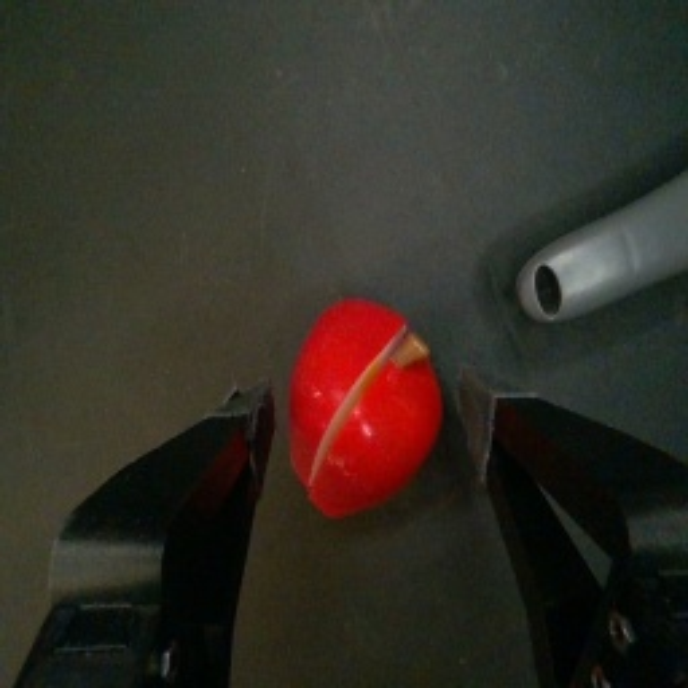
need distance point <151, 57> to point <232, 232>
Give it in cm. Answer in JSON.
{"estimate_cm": 7}
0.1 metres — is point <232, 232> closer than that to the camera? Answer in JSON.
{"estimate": false}
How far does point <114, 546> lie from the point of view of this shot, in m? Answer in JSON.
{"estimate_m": 0.07}
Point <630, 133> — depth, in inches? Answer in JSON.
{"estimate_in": 6}
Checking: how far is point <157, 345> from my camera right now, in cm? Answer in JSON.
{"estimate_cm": 18}
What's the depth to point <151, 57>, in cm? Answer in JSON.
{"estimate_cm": 17}
